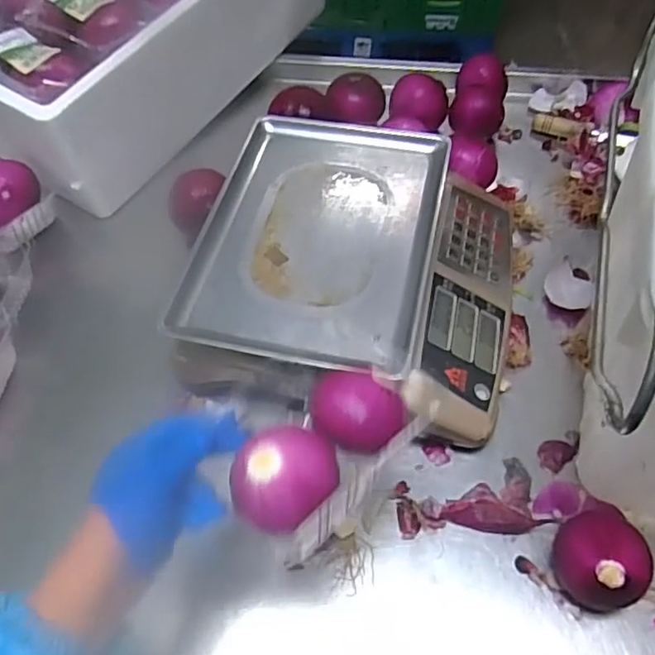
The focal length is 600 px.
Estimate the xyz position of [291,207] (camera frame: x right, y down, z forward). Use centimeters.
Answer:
(-4.0, -13.3, 66.5)

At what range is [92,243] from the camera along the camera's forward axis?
80.5 centimetres

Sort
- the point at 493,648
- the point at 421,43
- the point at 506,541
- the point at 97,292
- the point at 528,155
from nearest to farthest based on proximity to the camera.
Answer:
the point at 493,648
the point at 506,541
the point at 97,292
the point at 528,155
the point at 421,43

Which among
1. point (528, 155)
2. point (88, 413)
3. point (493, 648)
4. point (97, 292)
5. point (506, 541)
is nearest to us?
point (493, 648)

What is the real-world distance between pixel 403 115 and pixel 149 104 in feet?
1.10

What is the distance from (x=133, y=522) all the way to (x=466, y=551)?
12.75 inches

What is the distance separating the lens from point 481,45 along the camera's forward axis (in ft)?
6.41

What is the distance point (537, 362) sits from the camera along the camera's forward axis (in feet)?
2.17

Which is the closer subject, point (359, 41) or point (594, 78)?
point (594, 78)

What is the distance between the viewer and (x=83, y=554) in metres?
0.35

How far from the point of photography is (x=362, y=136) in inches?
28.43

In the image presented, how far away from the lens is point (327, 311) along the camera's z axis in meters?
0.60

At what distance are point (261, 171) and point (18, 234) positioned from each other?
1.092ft

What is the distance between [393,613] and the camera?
20.92 inches

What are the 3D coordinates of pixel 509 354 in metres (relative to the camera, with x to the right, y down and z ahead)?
(0.205, 0.030, 0.672)

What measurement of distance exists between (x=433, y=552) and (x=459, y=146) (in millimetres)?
487

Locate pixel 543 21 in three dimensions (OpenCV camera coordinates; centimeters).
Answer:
(75.6, -107.1, 208.4)

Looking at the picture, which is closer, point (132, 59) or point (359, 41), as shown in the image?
point (132, 59)

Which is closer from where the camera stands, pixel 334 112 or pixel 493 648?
pixel 493 648

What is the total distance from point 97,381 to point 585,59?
184.4cm

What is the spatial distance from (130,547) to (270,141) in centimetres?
49.9

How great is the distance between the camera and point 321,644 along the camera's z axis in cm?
51.6

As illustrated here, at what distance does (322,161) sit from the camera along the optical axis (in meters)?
0.70
